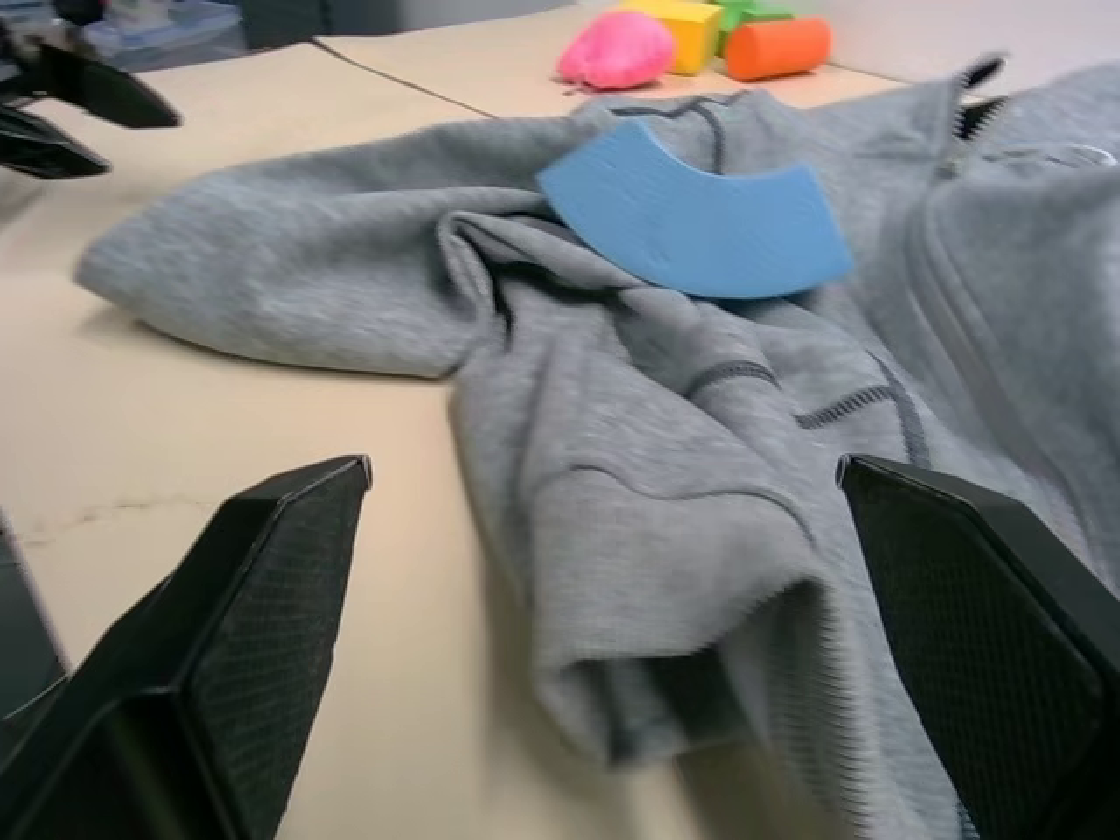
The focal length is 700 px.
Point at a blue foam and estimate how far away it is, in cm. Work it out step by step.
Pixel: (744, 237)
Opposite edges: (540, 174), (851, 258)
Span in the image = sqrt((851 - 540)^2 + (258 - 174)^2) = 322 px
Real span: about 13.6 cm
Distance = focal length * real span / span in the image = 700 * 13.6 / 322 = 29.6 cm
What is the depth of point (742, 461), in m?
0.182
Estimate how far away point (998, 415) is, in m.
0.230
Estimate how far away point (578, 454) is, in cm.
17.2
